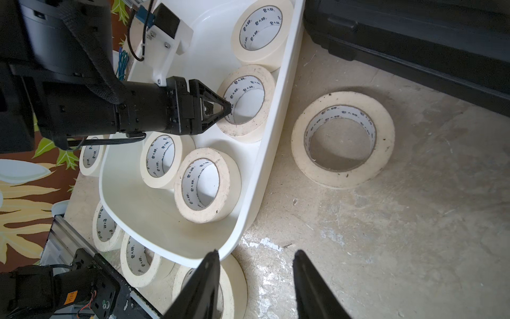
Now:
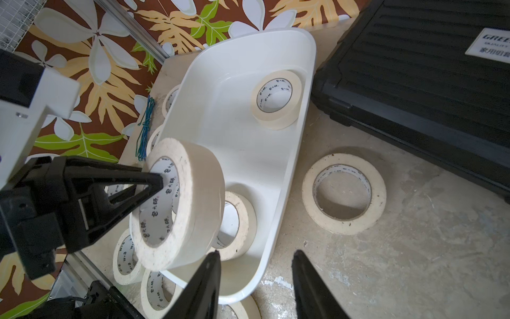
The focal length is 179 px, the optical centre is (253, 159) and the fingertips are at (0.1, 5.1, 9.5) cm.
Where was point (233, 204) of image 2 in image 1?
[213, 161]
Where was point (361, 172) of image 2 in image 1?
[364, 113]
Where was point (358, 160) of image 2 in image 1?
[362, 98]
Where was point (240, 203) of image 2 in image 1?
[220, 160]
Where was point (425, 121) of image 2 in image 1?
[458, 28]
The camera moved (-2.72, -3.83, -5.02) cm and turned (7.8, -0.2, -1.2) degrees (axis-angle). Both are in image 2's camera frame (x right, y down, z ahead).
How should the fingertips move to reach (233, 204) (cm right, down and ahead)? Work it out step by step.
In image 1: (213, 161)
Lens distortion: small
With the camera's turn undone = (213, 161) rotated by (-7.8, 0.2, 1.2) degrees = (213, 185)
Parallax in x = 213 - 233 = -20 px
Pixels from centre = 213 - 253 = -40 px
Depth = (focal length * move right - pixels from centre * move ahead) / parallax = (179 * (-2.72) - (-40) * (-5.02)) / (-20) = (-486.88 - 200.8) / (-20) = -687.68 / (-20) = 34.4 cm
Right of the camera: about -3.8 cm
Down from the camera: about 8.1 cm
From the fingertips = (right, down, depth) - fingertips = (-3.8, 8.1, 34.4) - (0.1, 5.1, 9.5) = (-3.9, 3.0, 24.9) cm
Between the fingers? no
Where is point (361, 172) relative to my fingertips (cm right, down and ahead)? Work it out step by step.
In image 1: (364, 113)
Lens distortion: small, but non-square pixels can throw off triangulation
Depth: about 26.9 cm
Right of the camera = (x - centre x) * depth / focal length = (361 - 253) * 26.9 / 179 = 16.2 cm
Down from the camera = (y - centre y) * depth / focal length = (172 - 159) * 26.9 / 179 = 2.0 cm
From the fingertips = (right, down, depth) - fingertips = (16.2, 2.0, 26.9) - (0.1, 5.1, 9.5) = (16.1, -3.1, 17.4) cm
Between the fingers? no
